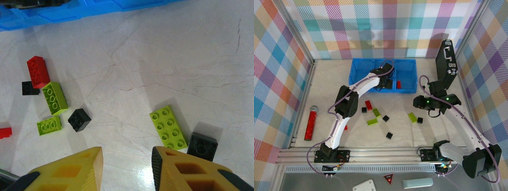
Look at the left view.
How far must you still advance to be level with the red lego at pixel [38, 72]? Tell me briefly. Around 10.2 inches forward.
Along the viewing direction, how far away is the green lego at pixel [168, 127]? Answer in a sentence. It's roughly 8.8 inches from the lens.
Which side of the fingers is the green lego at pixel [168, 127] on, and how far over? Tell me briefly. Roughly 2.4 inches right.
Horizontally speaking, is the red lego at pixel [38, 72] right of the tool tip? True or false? False
